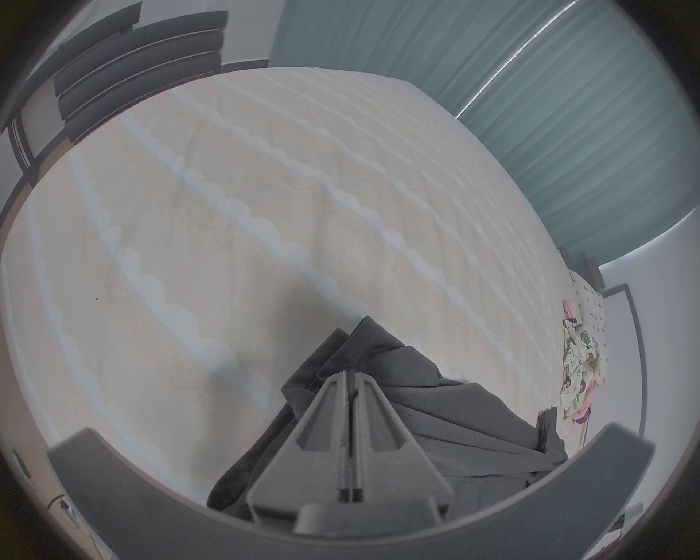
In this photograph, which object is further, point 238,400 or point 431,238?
point 431,238

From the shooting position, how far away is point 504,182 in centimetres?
54.6

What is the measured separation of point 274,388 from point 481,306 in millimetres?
229

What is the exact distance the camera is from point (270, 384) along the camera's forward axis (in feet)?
0.308

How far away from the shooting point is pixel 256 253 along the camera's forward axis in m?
0.116

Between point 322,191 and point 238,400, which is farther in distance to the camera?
point 322,191

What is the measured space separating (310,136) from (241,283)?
187 millimetres

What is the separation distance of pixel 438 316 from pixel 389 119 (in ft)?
1.198

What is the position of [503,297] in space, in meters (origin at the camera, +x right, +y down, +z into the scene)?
(0.227, 0.026, 0.232)

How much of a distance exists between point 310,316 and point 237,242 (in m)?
0.069

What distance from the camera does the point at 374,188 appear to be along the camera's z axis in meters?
0.186

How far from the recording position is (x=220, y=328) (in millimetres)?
92

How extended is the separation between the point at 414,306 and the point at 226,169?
19.9 cm

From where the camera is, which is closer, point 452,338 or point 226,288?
point 226,288

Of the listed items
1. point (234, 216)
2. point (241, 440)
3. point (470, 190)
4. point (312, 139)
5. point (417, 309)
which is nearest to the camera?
point (241, 440)

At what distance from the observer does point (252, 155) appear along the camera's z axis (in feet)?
0.473

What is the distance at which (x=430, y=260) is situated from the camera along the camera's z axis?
0.599 feet

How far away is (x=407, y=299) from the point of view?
154 millimetres

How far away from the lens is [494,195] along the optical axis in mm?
388

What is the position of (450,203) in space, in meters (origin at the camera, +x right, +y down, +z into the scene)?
(0.149, -0.113, 0.247)

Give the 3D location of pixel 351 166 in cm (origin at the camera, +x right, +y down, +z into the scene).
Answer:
(0.2, -12.4, 18.7)

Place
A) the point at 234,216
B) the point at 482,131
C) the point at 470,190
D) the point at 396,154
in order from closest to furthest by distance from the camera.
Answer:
the point at 234,216
the point at 396,154
the point at 470,190
the point at 482,131
